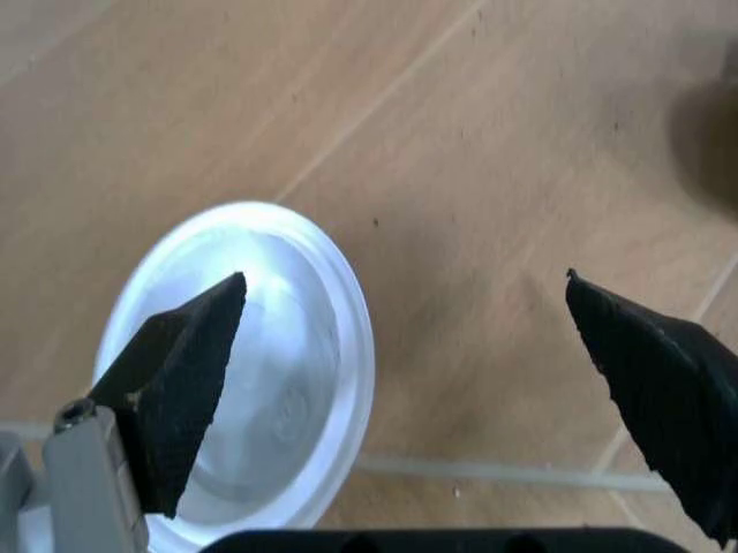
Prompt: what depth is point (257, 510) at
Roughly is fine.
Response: Looks like 0.12 m.

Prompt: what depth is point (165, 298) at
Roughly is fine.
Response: Looks like 0.14 m.

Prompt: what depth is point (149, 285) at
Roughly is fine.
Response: Looks like 0.14 m.

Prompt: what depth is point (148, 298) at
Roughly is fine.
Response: Looks like 0.14 m.

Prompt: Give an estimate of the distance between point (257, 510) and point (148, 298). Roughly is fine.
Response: ~0.07 m

